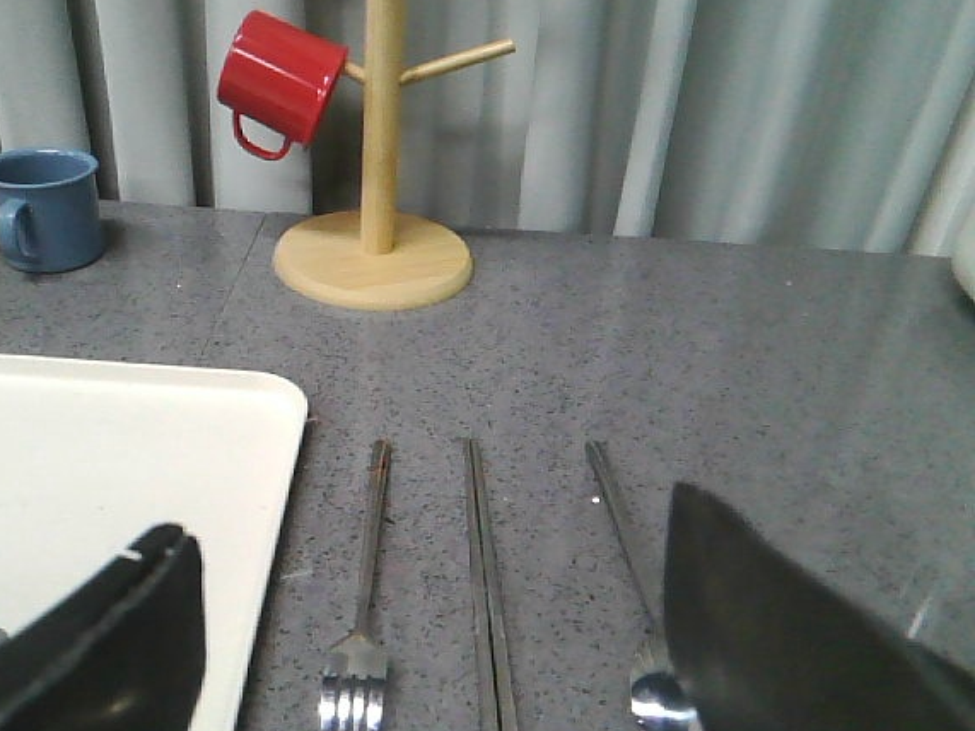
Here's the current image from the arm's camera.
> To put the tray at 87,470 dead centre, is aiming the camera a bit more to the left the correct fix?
yes
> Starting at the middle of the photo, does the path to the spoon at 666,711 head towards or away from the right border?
towards
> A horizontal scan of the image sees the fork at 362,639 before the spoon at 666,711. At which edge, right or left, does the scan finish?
right
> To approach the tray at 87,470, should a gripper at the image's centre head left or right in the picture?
left
